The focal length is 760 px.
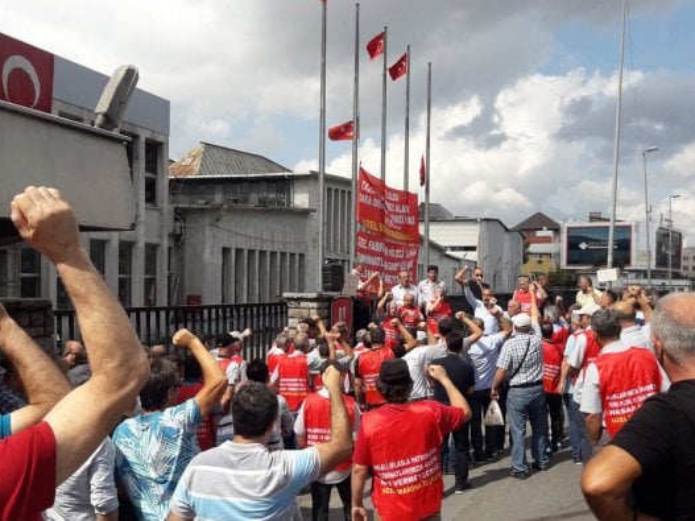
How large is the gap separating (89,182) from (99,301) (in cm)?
372

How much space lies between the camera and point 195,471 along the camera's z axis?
3434mm

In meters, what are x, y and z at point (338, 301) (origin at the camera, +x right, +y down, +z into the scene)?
(-0.16, 0.72, 13.34)

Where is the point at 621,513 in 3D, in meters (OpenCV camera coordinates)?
(0.86, 0.79, 2.39)

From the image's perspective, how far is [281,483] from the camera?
334 cm

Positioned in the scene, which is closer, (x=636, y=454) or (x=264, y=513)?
(x=636, y=454)

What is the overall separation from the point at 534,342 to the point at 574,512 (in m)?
2.06

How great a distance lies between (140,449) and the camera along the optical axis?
4092mm

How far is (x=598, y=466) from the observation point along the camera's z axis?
239cm

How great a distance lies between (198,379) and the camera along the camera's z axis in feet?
18.2

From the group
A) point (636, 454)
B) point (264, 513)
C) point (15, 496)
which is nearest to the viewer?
point (15, 496)

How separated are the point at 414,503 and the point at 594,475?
239 centimetres

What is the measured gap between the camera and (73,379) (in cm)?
531

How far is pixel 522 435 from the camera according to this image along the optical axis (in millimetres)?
8399

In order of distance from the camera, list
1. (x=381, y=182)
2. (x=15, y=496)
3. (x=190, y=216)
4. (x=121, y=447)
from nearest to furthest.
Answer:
(x=15, y=496) → (x=121, y=447) → (x=381, y=182) → (x=190, y=216)

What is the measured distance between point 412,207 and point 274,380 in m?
10.1

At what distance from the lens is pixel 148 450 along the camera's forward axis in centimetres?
407

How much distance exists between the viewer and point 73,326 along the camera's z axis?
330 inches

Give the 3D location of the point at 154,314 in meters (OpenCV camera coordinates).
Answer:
(-2.48, 0.70, 9.67)

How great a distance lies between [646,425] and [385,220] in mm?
13664

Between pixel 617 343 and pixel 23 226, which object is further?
pixel 617 343

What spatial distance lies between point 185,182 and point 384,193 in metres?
15.4

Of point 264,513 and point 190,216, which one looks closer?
point 264,513
